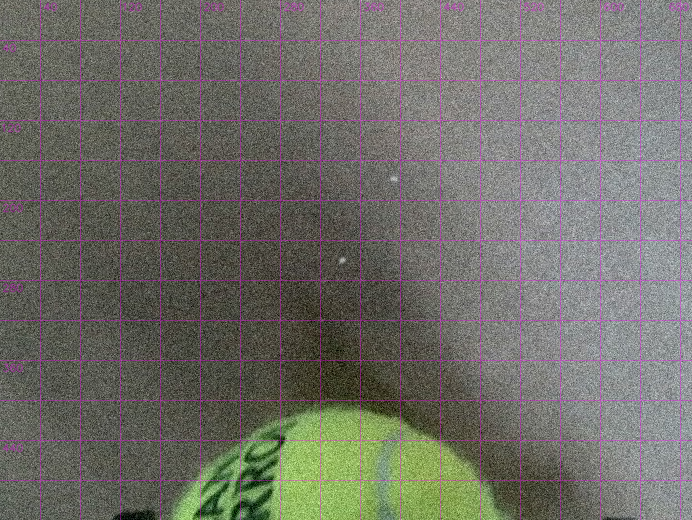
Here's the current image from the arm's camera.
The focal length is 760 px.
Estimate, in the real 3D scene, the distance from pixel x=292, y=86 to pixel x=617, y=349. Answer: 9 centimetres
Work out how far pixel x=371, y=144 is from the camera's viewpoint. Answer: 17 centimetres
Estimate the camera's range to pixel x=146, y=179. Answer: 18 centimetres
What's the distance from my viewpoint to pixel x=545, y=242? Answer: 17 centimetres
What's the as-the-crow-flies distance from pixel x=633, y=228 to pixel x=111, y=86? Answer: 12 centimetres
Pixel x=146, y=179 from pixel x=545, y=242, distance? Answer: 9 centimetres
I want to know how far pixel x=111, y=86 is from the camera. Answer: 18 centimetres
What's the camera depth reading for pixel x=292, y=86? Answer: 17 centimetres
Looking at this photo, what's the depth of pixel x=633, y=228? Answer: 16 centimetres
